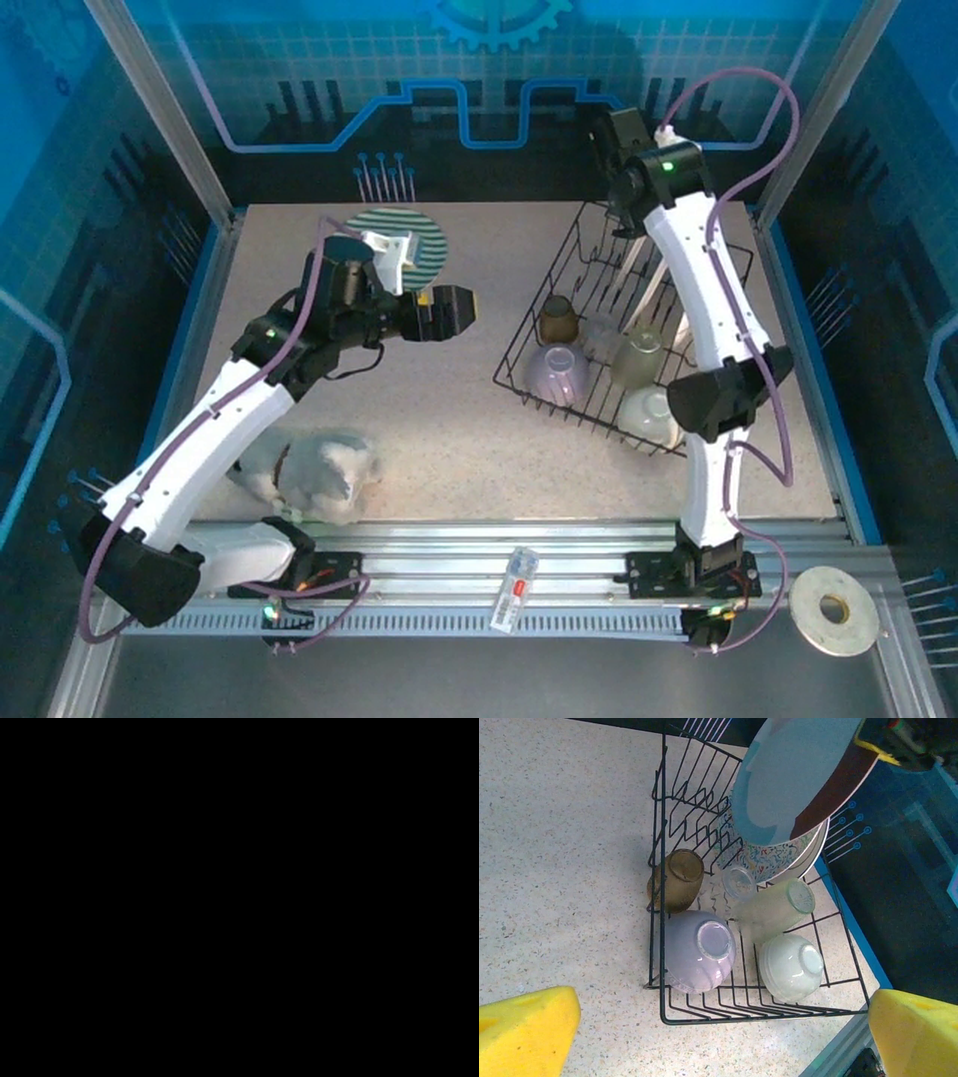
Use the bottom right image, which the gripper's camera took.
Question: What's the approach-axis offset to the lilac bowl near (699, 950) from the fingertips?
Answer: about 21.5 centimeters

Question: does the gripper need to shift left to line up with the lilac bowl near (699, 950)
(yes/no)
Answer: yes

